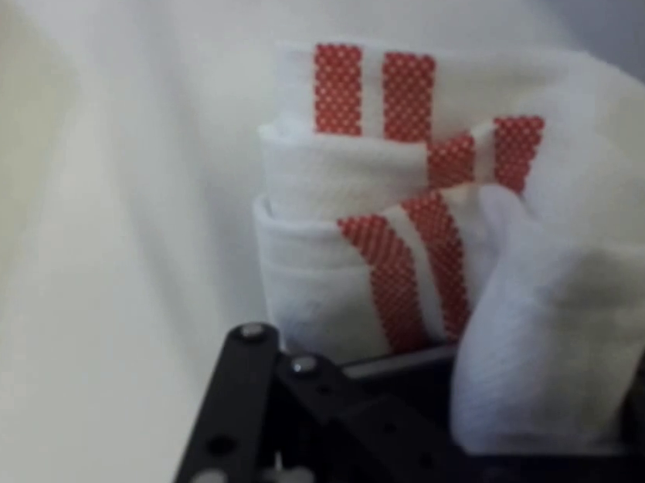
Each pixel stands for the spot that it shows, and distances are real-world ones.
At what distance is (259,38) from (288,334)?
3.38 inches

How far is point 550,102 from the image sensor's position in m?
0.117

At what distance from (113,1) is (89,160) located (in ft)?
0.155

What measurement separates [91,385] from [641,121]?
0.581 feet

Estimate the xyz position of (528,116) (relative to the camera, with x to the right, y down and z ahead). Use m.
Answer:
(0.044, -0.027, 0.118)

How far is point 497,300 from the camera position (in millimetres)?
110

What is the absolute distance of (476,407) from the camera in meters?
0.110

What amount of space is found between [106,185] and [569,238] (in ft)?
0.452

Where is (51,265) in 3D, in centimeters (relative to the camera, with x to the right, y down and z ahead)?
(-8.6, 0.8, 18.9)

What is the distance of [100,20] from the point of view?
0.175 m

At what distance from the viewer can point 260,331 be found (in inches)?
5.21

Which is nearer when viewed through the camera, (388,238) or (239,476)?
(239,476)

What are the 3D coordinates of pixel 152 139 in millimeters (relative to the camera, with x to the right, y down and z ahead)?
(-50, -31, 176)

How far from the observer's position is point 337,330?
0.440 feet

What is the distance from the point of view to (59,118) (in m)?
0.181

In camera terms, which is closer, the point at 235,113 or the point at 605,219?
the point at 605,219

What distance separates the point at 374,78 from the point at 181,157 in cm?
7.5

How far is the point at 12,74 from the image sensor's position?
0.600 feet

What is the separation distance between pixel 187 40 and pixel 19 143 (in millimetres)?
63

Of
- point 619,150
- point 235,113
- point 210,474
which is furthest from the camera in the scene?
point 235,113

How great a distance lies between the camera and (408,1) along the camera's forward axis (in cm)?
15.6

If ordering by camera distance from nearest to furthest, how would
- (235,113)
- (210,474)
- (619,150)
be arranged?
(210,474), (619,150), (235,113)

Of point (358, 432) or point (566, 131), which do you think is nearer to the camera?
point (358, 432)
